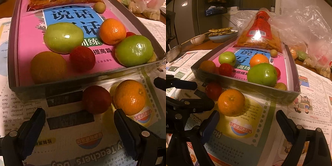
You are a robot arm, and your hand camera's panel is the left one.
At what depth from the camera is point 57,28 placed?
0.122 meters

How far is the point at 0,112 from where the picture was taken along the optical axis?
0.350 feet

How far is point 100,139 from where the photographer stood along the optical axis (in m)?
0.120

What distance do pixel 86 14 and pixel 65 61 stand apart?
0.150 meters

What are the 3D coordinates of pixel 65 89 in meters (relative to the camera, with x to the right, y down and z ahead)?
(-0.018, 0.007, 0.122)

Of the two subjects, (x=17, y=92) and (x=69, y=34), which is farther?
(x=69, y=34)

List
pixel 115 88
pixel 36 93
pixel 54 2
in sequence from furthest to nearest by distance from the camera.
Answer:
pixel 54 2 → pixel 115 88 → pixel 36 93

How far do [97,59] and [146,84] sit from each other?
91mm

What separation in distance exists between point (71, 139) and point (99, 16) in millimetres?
229

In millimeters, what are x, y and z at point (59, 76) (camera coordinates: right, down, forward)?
(-22, -5, 105)

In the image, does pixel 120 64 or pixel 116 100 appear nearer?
pixel 116 100

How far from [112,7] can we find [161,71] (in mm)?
189

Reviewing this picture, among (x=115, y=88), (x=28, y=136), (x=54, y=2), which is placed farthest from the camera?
(x=54, y=2)

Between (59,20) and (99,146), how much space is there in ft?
0.664

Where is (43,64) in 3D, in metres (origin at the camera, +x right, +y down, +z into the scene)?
(-0.035, -0.016, 0.100)

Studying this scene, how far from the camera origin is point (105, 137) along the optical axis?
12.2 centimetres

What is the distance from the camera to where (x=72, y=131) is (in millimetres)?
118

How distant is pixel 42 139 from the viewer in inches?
4.20

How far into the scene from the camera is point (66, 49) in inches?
5.12

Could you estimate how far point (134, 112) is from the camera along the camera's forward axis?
118 millimetres

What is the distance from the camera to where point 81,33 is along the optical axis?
0.426ft

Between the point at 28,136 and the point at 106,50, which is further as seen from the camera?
the point at 106,50

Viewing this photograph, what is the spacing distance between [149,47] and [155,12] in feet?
0.932
